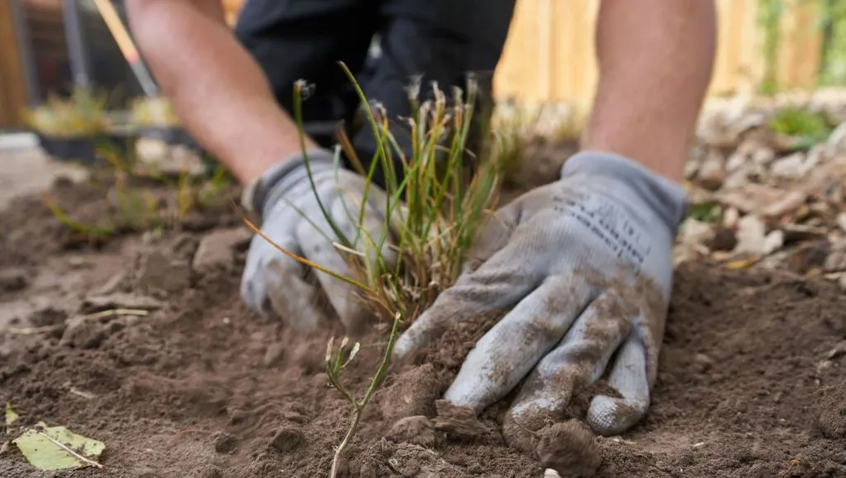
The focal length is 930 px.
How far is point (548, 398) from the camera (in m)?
0.544
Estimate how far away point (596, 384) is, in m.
0.568
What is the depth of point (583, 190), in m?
0.639
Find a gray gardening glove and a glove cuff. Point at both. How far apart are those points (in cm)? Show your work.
Gray gardening glove: at (565, 297), depth ≈ 58.5 cm
Glove cuff: at (635, 181), depth ≈ 66.5 cm
Offset in the image plane ≈ 9.9 cm
Depth offset = 66.5 − 58.5 = 8.0 cm
Total distance = √(offset in the image plane² + depth offset²) = √(9.9² + 8.0²) = 12.7 cm
